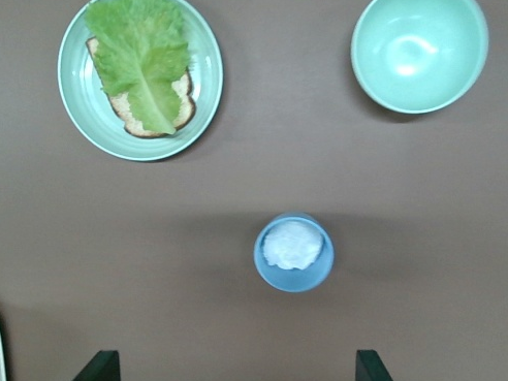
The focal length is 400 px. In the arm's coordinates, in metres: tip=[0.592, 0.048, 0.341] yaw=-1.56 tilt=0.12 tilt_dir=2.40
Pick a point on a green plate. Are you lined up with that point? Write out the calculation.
Green plate: pixel (90, 110)
Spot straight below the gripper: (274, 225)
Offset right in the image ~ -0.231 m
Offset up in the image ~ 0.126 m
Image right, in the arm's axes = (cos(yaw), sin(yaw)) = (cos(-1.56), sin(-1.56)) = (0.011, -1.000)
Image up, in the arm's axes = (-sin(yaw), cos(yaw)) = (1.000, 0.011)
Move = offset right * image right + offset up * image up = -0.231 * (0.011, -1.000) + 0.126 * (1.000, 0.011) = (0.123, 0.232) m
New position = tip + move = (0.592, 0.048) + (0.123, 0.232) = (0.715, 0.280) m
Length of the move = sqrt(0.123**2 + 0.232**2) = 0.263 m
Lined up (within 0.02 m)? 0.263 >= 0.02, so no
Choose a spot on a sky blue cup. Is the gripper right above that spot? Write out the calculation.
Sky blue cup: pixel (292, 281)
Spot straight below the gripper: (274, 225)
Offset right in the image ~ 0.017 m
Offset up in the image ~ -0.066 m
Image right, in the arm's axes = (cos(yaw), sin(yaw)) = (cos(-1.56), sin(-1.56)) = (0.011, -1.000)
Image up, in the arm's axes = (-sin(yaw), cos(yaw)) = (1.000, 0.011)
Move = offset right * image right + offset up * image up = 0.017 * (0.011, -1.000) + (-0.066) * (1.000, 0.011) = (-0.066, -0.018) m
New position = tip + move = (0.592, 0.048) + (-0.066, -0.018) = (0.526, 0.030) m
Length of the move = sqrt((-0.066)**2 + (-0.018)**2) = 0.068 m
Lined up (within 0.02 m)? 0.068 >= 0.02, so no
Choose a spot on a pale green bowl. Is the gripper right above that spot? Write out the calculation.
Pale green bowl: pixel (420, 35)
Spot straight below the gripper: (274, 225)
Offset right in the image ~ 0.162 m
Offset up in the image ~ 0.198 m
Image right, in the arm's axes = (cos(yaw), sin(yaw)) = (cos(-1.56), sin(-1.56)) = (0.011, -1.000)
Image up, in the arm's axes = (-sin(yaw), cos(yaw)) = (1.000, 0.011)
Move = offset right * image right + offset up * image up = 0.162 * (0.011, -1.000) + 0.198 * (1.000, 0.011) = (0.200, -0.160) m
New position = tip + move = (0.592, 0.048) + (0.200, -0.160) = (0.792, -0.112) m
Length of the move = sqrt(0.200**2 + (-0.160)**2) = 0.256 m
Lined up (within 0.02 m)? 0.256 >= 0.02, so no
